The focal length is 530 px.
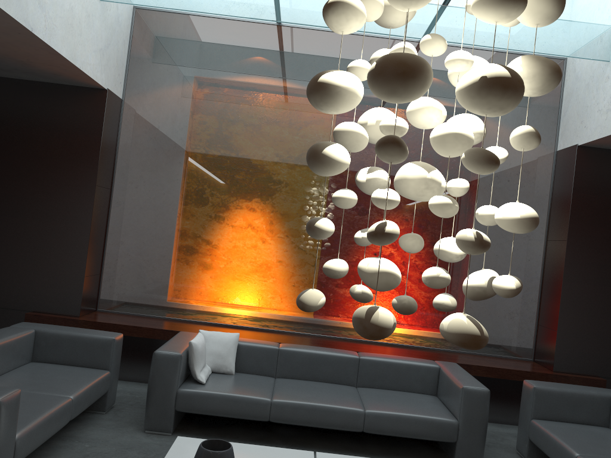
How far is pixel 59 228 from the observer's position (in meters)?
5.51

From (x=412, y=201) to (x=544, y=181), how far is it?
154cm

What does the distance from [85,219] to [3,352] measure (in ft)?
5.94

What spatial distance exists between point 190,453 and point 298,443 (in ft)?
3.57

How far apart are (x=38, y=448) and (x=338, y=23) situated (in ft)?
12.1

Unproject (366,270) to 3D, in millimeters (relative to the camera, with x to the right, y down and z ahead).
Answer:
(163, 112, 1425)

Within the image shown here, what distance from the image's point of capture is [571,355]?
5.54 meters

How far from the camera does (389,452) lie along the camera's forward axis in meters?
4.41

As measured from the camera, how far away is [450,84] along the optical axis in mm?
6061

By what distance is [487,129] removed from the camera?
19.9 feet

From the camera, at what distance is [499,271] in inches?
237

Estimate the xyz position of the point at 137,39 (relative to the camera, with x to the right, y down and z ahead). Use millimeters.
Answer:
(-1914, -2166, 6031)

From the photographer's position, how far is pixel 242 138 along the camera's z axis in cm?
603

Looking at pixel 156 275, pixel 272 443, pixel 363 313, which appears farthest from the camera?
pixel 156 275

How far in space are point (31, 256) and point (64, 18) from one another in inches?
96.4

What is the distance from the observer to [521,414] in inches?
184

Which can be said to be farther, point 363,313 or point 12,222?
point 12,222

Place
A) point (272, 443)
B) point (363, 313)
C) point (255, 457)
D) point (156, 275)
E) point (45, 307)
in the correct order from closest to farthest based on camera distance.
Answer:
point (363, 313) → point (255, 457) → point (272, 443) → point (45, 307) → point (156, 275)

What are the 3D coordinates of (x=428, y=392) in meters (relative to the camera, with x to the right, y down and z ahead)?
(1.14, 1.51, 4.91)

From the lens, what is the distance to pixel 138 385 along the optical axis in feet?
17.7

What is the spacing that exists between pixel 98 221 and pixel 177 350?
2.13 m

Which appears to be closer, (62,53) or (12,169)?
(62,53)
